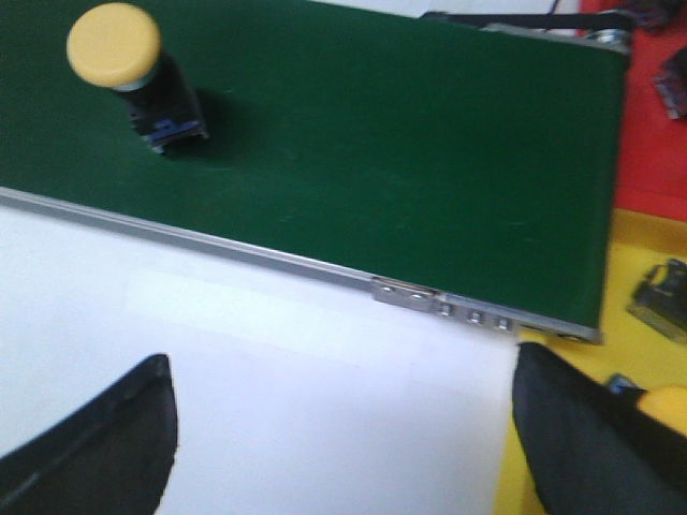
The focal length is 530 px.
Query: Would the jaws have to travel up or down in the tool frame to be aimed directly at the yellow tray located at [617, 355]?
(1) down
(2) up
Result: (1) down
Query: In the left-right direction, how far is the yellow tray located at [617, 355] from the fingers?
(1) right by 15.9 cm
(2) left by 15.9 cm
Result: (1) right by 15.9 cm
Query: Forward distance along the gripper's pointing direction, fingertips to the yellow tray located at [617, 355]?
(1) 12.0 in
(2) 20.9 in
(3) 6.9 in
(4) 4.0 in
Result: (3) 6.9 in
